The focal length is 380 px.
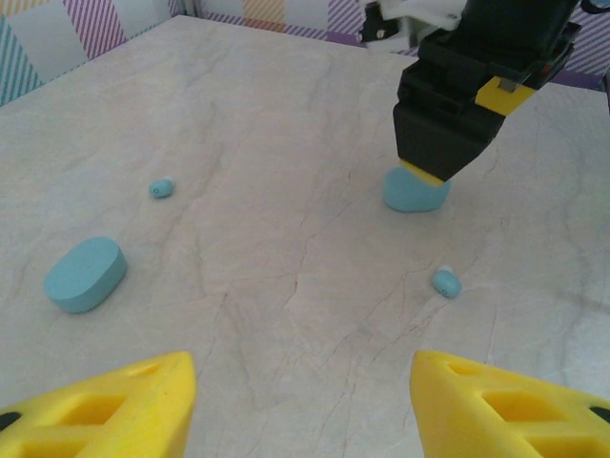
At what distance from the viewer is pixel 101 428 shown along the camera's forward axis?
57mm

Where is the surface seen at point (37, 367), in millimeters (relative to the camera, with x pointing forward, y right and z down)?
(248, -176, 92)

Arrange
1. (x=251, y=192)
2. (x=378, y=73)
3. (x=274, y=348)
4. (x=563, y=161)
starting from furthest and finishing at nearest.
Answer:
(x=378, y=73)
(x=563, y=161)
(x=251, y=192)
(x=274, y=348)

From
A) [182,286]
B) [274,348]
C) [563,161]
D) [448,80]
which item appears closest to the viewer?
[448,80]

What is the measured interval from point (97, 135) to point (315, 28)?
1.468 feet

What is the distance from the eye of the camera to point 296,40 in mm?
612

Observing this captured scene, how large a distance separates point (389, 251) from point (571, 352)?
0.14 m

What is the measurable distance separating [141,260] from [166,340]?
80 millimetres

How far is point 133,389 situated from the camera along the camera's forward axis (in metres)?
0.07

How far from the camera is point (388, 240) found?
12.61 inches

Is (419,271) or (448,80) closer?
(448,80)

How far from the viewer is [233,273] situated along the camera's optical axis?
299mm

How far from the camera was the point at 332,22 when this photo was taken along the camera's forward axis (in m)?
0.66

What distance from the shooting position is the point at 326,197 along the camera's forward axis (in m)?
0.36

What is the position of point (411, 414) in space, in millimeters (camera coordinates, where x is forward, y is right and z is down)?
(227, 68, 112)

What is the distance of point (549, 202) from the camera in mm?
349

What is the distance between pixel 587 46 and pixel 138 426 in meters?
0.70

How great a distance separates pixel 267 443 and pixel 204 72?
0.49 meters

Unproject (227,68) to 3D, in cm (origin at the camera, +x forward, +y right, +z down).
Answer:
(54.6, -10.6, -23.7)

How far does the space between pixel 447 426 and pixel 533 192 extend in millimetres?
358

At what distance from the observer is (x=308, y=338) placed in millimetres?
261

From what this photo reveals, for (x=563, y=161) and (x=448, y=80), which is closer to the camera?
(x=448, y=80)
